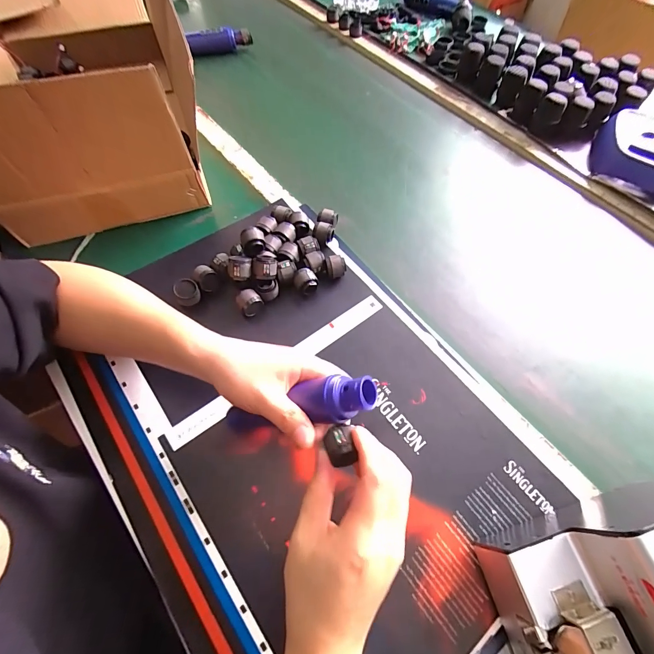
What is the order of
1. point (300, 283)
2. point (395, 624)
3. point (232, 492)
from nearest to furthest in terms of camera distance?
1. point (395, 624)
2. point (232, 492)
3. point (300, 283)

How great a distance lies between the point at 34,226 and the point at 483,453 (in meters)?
0.623

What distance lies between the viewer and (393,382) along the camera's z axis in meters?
0.396

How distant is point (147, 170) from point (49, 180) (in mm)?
108

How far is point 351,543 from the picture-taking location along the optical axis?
0.215 meters

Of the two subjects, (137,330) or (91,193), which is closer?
(137,330)

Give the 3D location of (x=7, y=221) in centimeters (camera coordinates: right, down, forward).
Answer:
(-39.8, -13.1, 45.9)

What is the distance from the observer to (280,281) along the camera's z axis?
1.487 feet

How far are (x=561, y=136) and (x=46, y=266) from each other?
825mm

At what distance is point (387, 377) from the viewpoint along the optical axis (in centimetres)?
40.0

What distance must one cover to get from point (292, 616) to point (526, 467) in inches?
10.54

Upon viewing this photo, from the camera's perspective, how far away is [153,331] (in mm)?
332

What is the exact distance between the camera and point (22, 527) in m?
0.275

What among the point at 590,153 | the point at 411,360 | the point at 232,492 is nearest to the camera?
the point at 232,492

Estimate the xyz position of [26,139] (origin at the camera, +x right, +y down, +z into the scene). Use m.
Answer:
(-0.325, -0.204, 0.398)

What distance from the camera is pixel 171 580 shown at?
320mm

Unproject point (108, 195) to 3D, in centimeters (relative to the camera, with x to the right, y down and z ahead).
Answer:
(-28.5, -17.2, 47.3)

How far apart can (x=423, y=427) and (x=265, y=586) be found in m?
0.213

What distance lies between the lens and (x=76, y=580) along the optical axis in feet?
1.069

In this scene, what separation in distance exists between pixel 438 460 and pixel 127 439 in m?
0.331

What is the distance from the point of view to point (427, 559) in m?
0.313

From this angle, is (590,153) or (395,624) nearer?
(395,624)
